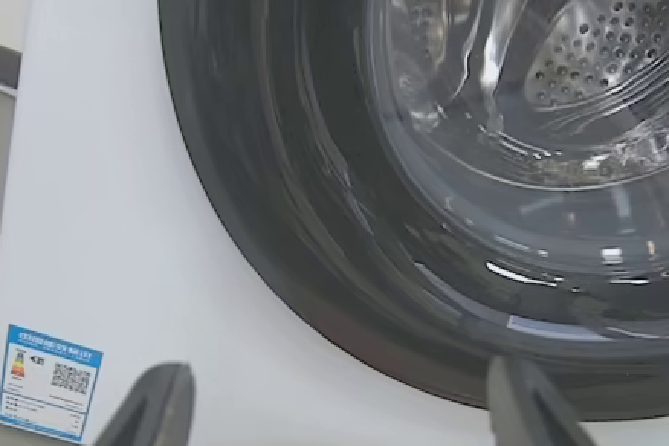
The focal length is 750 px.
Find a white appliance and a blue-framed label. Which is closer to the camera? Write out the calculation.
White appliance: at (132, 289), depth ~ 49.7 cm
Blue-framed label: at (51, 368), depth ~ 54.6 cm
Comparison: 49.7 < 54.6
Answer: white appliance
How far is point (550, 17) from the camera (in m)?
0.428
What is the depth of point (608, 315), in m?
0.478
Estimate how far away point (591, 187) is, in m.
0.476
